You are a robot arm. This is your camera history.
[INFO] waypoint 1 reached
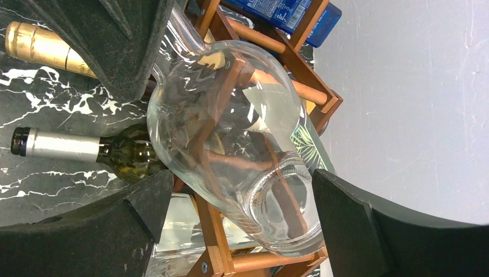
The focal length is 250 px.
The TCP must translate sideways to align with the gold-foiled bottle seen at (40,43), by 15.7 centimeters to the left.
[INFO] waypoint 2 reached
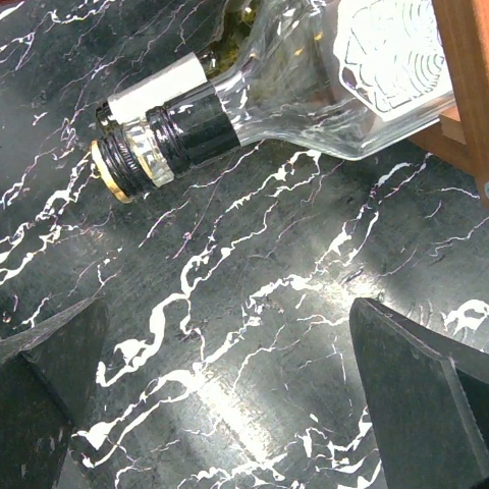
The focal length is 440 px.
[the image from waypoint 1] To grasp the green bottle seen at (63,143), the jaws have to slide left.
